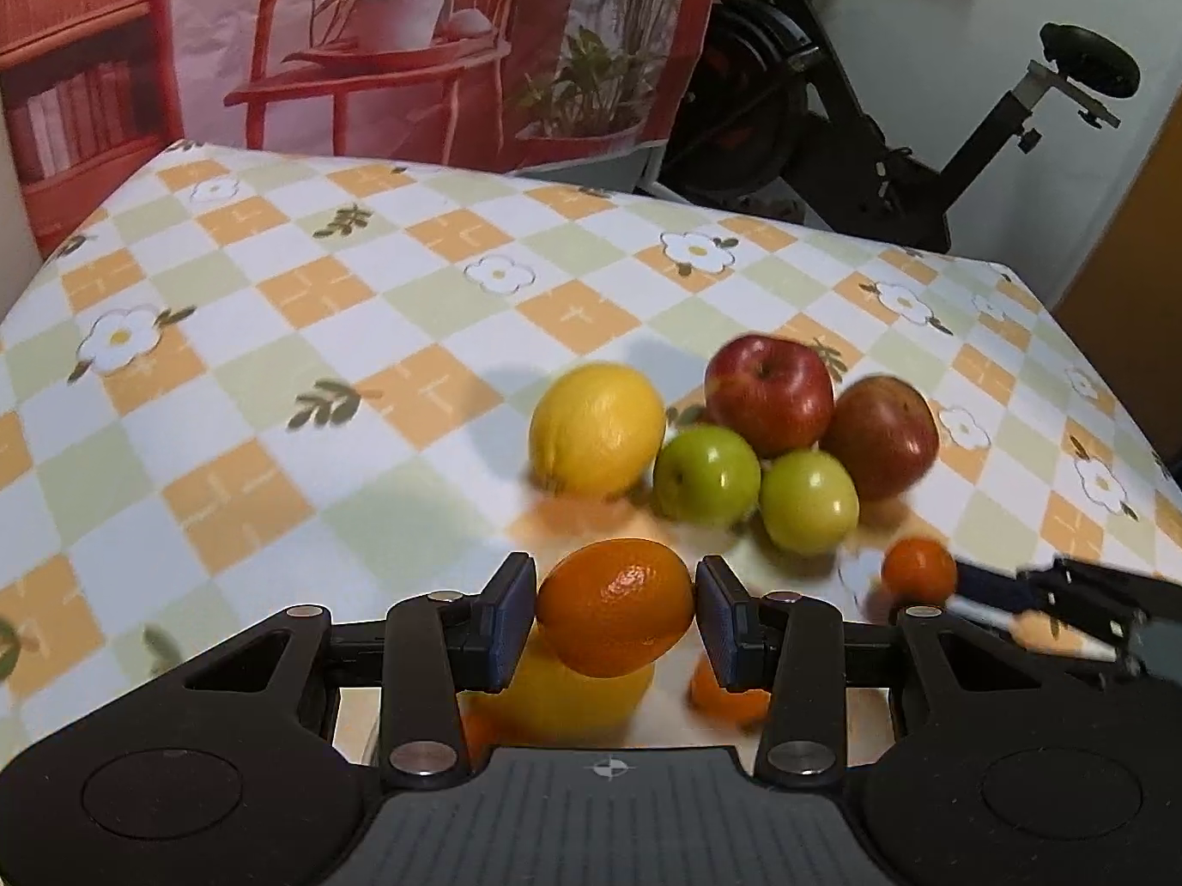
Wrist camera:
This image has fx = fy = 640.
[request] Tell me the width of the large lemon at (598, 427) in the real world.
Options: 0.9 in | 1.4 in | 2.2 in | 3.5 in
[reply] 2.2 in
[request] Tell me how far into the scene the large lemon at (598, 427) sits, measured from the camera.
Options: 18.5 in | 5.5 in | 10.1 in
[reply] 10.1 in
[request] Roughly how far is the large lemon at (598, 427) from the tangerine at (613, 606) in the actual scene?
Options: 2.7 in | 4.7 in
[reply] 4.7 in
